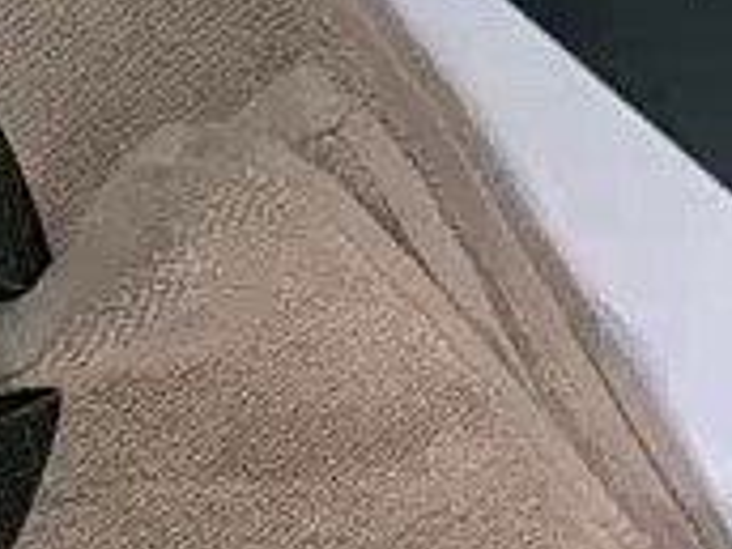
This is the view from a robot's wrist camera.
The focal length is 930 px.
- Is the separation between pixel x=700, y=53 and the camera under 50 centimeters? True or false?
- false
- Is pixel x=700, y=253 less than 40 centimeters out from the lens? True or false?
- true
- How far from pixel x=236, y=74 is pixel x=700, y=253? Round it.
- 13 centimeters
